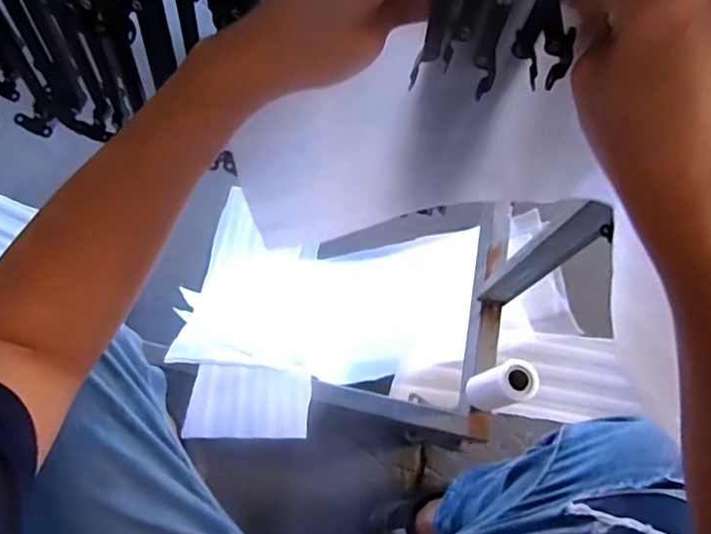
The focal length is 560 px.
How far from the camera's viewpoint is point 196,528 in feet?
1.457

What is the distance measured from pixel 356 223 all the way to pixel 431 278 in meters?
0.548

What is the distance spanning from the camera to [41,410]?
10.51 inches

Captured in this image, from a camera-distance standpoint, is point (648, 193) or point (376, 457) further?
point (376, 457)

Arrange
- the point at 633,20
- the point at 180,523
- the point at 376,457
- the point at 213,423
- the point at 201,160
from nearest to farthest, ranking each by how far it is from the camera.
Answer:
the point at 633,20 < the point at 201,160 < the point at 180,523 < the point at 213,423 < the point at 376,457

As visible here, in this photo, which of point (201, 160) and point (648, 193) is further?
point (201, 160)

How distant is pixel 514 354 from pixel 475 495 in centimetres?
35.1

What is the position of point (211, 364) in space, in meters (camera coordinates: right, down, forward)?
(-0.180, 0.121, 0.674)

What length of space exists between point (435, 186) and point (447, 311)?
0.546m

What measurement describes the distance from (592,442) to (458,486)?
0.805 feet

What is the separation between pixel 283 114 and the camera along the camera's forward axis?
31.8 cm

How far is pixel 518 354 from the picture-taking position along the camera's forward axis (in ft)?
3.069

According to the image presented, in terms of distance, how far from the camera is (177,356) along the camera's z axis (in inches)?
26.40

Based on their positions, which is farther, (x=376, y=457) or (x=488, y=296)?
(x=376, y=457)

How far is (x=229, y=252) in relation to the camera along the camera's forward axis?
35.28 inches

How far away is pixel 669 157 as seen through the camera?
0.767 feet

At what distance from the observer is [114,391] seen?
1.367ft

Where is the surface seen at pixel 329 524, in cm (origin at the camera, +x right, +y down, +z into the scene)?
(-4.0, 37.6, 80.0)

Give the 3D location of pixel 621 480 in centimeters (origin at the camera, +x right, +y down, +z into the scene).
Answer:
(19.9, 16.2, 43.9)

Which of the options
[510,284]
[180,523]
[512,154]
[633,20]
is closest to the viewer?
[633,20]

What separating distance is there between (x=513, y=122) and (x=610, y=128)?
0.110 metres

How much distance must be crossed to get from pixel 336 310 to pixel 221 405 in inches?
13.04

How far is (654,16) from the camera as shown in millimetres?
218
